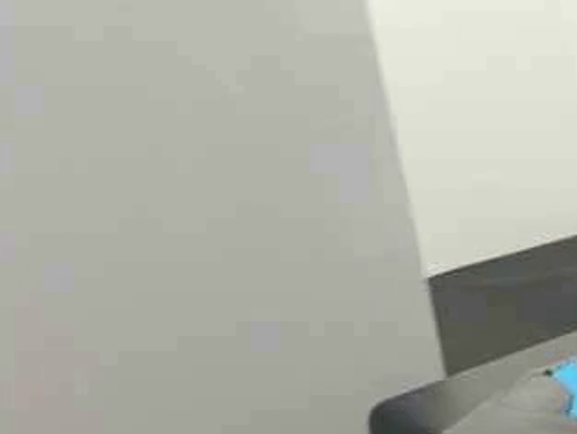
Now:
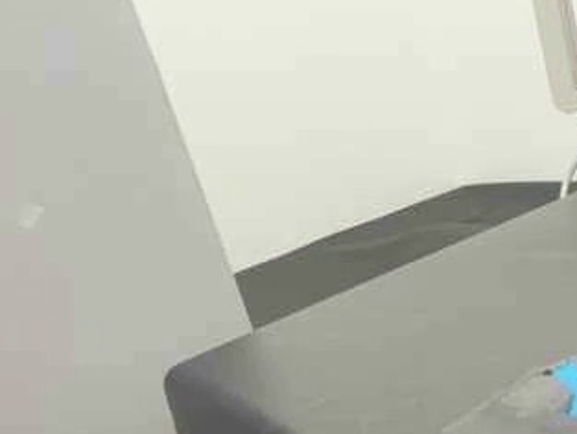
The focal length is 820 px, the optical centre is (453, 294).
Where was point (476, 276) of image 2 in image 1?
out of view
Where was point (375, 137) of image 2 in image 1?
[515, 175]
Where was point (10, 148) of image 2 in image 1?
[240, 163]
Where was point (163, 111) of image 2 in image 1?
[381, 137]
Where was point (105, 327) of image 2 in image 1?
[304, 352]
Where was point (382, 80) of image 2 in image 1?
[529, 118]
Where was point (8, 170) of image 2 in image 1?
[236, 185]
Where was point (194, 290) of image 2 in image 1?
[389, 322]
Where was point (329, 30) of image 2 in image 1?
[483, 66]
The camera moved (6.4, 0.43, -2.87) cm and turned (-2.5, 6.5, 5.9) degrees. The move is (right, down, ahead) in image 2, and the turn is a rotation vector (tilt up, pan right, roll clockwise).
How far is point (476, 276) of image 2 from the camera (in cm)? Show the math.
In image 1: out of view, so can't triangulate
Depth ≈ 44.2 cm
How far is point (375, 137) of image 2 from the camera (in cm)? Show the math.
In image 1: (515, 175)
Lens distortion: small
With the camera's turn undone = (515, 175) rotated by (2.5, -6.5, -5.9) degrees = (408, 137)
Parallax in x = 408 - 375 = 33 px
Pixels from centre = 408 - 453 = -45 px
Depth = (focal length · move right - pixels from centre · move ahead) / parallax = (820 · 6.4 - (-45) · (-2.87)) / 33 = (5248 - 129.15) / 33 = 5118.85 / 33 = 155.1 cm
